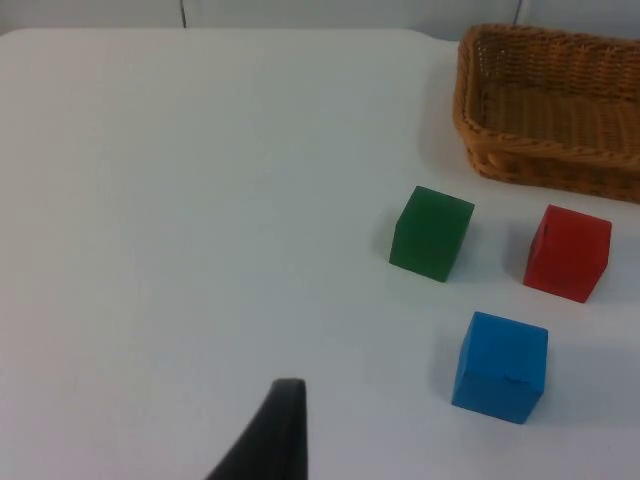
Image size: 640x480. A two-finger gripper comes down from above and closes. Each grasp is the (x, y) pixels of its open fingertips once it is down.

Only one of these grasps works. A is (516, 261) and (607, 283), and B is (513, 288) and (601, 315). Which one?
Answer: A

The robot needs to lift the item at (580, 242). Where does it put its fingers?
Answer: [[518, 245], [609, 271]]

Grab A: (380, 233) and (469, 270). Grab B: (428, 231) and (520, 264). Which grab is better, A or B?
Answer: A

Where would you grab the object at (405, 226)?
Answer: [[389, 224], [472, 254]]

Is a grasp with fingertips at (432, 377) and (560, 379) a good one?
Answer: Yes

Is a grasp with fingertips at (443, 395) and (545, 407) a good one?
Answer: Yes

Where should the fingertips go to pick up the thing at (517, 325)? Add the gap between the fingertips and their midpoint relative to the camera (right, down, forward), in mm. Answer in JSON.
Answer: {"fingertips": [[444, 357], [549, 386]], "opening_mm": 71, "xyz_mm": [119, 84, 426]}

